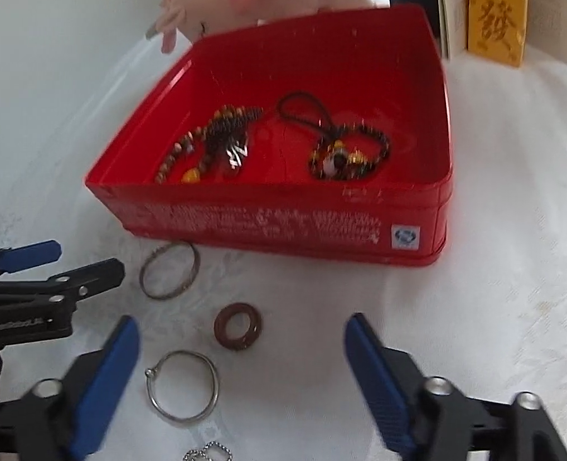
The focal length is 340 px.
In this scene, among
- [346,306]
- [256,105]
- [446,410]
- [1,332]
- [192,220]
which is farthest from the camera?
[256,105]

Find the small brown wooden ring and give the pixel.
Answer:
(238, 320)

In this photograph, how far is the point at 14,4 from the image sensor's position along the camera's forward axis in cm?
70.1

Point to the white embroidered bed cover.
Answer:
[548,294]

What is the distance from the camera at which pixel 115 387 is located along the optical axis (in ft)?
0.266

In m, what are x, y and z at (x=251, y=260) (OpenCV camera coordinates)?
(-0.021, 0.020, 0.223)

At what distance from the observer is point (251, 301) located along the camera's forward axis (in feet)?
0.672

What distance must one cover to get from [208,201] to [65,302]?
0.096 meters

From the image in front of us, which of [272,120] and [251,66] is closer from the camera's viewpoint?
[272,120]

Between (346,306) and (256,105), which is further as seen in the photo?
(256,105)

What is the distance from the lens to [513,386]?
0.130m

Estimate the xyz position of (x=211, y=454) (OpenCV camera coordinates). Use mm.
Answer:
(-35, 122, 153)

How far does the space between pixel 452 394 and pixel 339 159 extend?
17.8 cm

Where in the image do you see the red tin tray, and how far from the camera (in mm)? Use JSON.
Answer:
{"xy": [409, 232], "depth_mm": 163}

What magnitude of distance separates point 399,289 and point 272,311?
2.92 inches

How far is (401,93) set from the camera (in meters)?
0.281

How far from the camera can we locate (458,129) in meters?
0.236

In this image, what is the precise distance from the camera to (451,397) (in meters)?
0.069

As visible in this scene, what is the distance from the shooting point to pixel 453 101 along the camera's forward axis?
0.257 metres

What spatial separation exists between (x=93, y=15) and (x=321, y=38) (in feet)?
4.168
